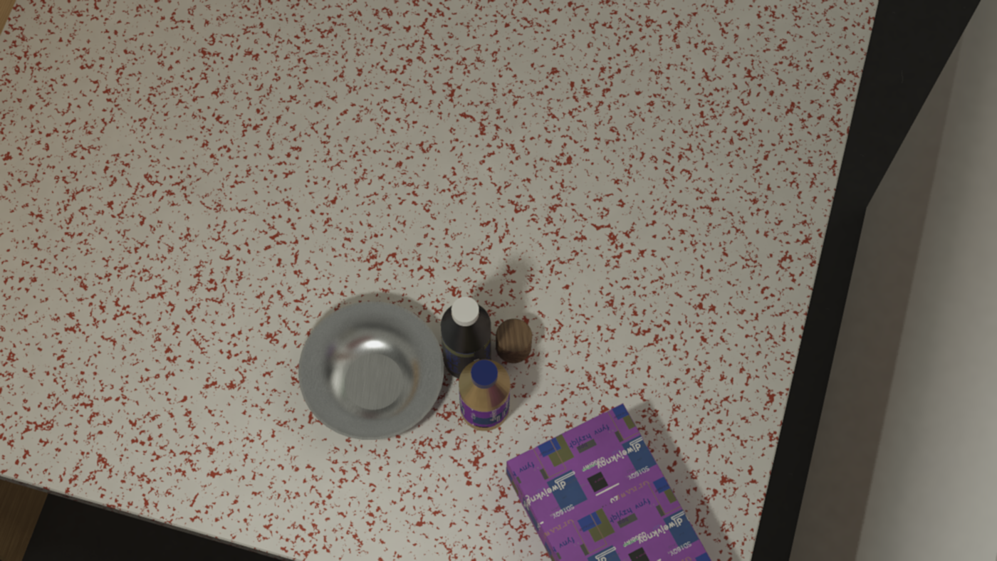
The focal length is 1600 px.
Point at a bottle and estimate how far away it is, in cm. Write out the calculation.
Position in the image: (484, 394)
Edge pixels: (459, 395), (509, 395)
Size in the image = 509 - 459 = 50 px
Real size ≈ 5.6 cm
Distance = focal length · real size / size in the image = 1600 · 5.6 / 50 = 179.2 cm
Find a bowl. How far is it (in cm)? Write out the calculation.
Position in the image: (371, 370)
Edge pixels: (298, 370), (443, 370)
Size in the image = 443 - 298 = 145 px
Real size ≈ 17.0 cm
Distance = focal length · real size / size in the image = 1600 · 17.0 / 145 = 187.6 cm
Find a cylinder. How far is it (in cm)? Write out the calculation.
Position in the image: (513, 340)
Edge pixels: (513, 318), (513, 362)
Size in the image = 362 - 318 = 44 px
Real size ≈ 5.3 cm
Distance = focal length · real size / size in the image = 1600 · 5.3 / 44 = 192.7 cm
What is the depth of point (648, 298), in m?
1.966
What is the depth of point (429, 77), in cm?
207.3
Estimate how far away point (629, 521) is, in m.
1.806
